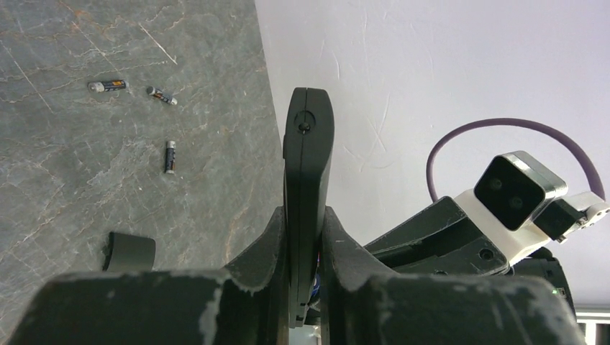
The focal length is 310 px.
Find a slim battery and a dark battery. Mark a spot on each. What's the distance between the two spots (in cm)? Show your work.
Slim battery: pixel (153, 91), depth ≈ 36.8 cm
Dark battery: pixel (98, 86), depth ≈ 29.8 cm
Difference across the image ≈ 2.3 cm
Depth difference = 36.8 - 29.8 = 7.0 cm
Straight-line distance = √(difference across the image² + depth difference²) = √(2.3² + 7.0²) = 7.4 cm
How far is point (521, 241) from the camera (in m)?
0.21
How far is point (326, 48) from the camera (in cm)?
73.6
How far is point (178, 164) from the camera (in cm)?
41.0
